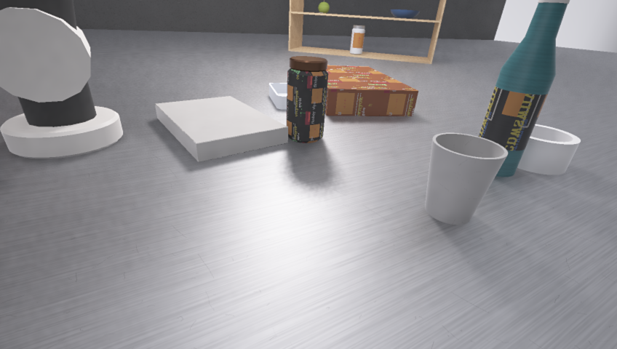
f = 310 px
sensor-to-jar @ (306,98) distance (metres)	0.460
the box @ (220,126) range from camera (metres)	0.465
estimated depth of the spot at (301,301) (metres)	0.226
the cup @ (460,175) range from camera (metres)	0.290
farther from lens, the spot at (280,91) or the spot at (518,129)	spot at (280,91)
the spot at (74,106) distance from viewpoint (metres)	0.414
